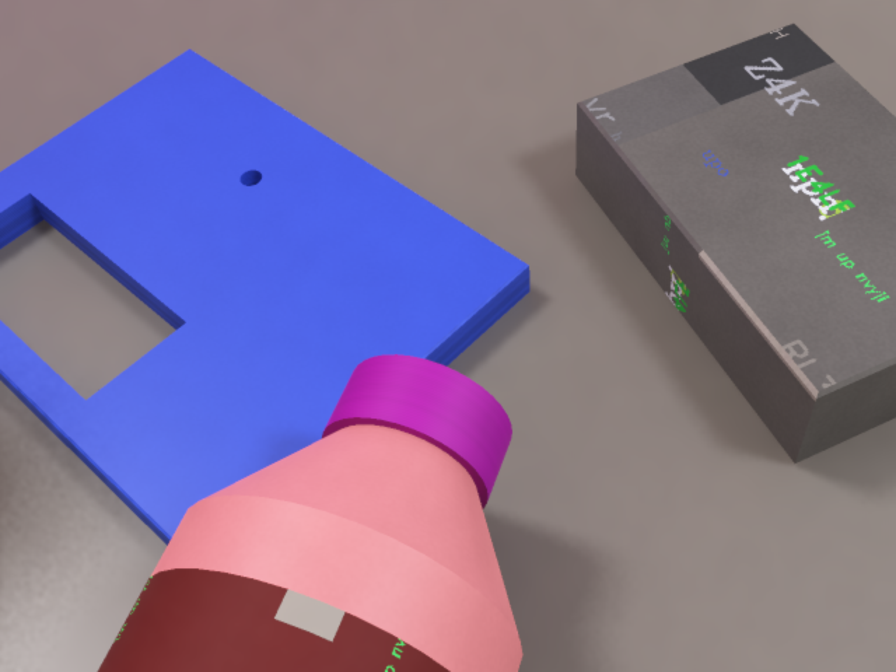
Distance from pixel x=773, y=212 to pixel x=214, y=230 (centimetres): 12.1 cm
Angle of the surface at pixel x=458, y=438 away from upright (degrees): 49 degrees
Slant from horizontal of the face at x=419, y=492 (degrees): 42 degrees
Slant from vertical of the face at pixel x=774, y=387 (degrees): 0 degrees
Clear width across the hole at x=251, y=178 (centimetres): 0.5 cm
